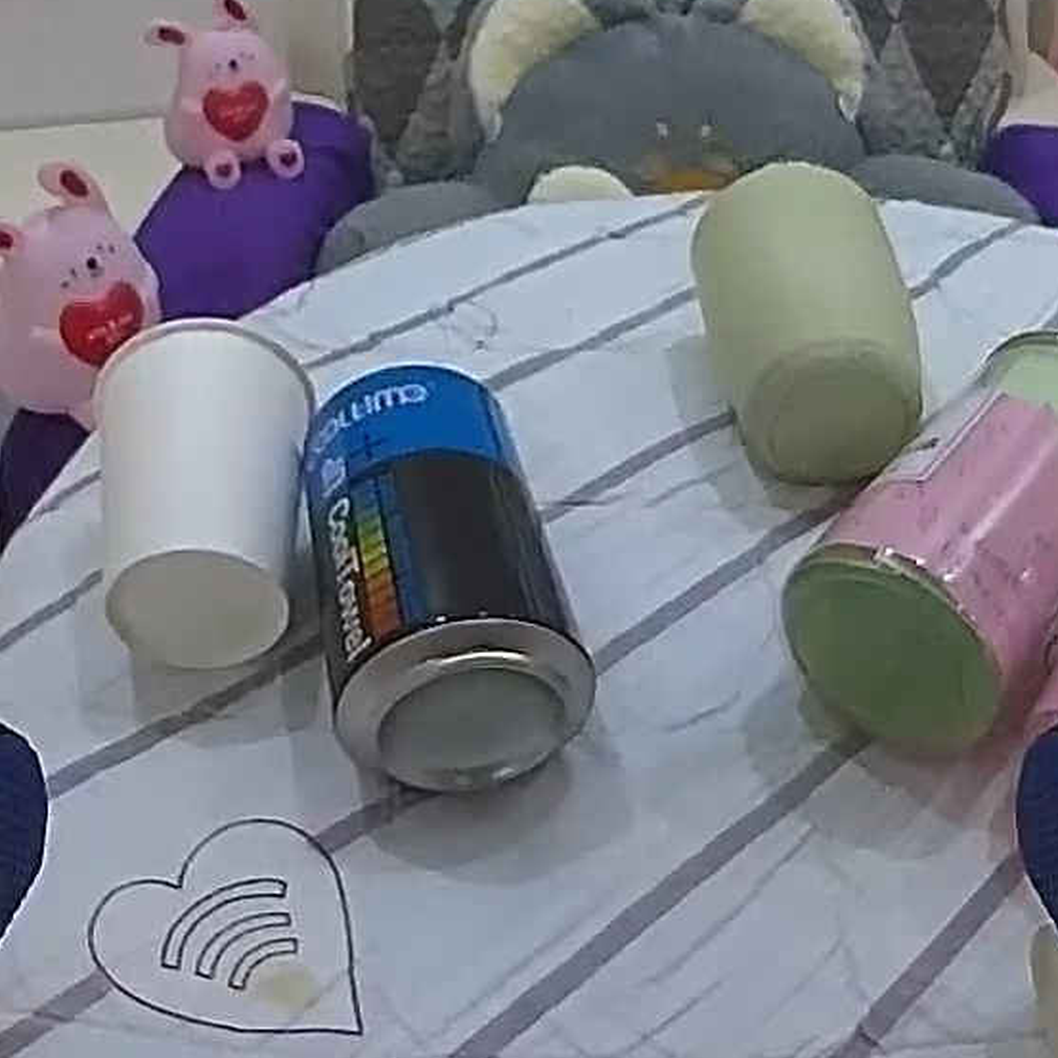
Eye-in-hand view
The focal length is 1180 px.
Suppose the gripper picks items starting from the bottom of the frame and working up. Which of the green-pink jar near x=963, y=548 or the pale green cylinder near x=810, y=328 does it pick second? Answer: the pale green cylinder
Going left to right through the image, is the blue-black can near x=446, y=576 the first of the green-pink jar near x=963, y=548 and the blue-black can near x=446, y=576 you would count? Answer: yes
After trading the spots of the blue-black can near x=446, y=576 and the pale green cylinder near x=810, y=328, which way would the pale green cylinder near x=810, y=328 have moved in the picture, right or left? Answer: left
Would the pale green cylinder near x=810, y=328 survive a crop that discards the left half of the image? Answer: yes
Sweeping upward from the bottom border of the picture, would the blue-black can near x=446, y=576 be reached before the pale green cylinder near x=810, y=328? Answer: yes
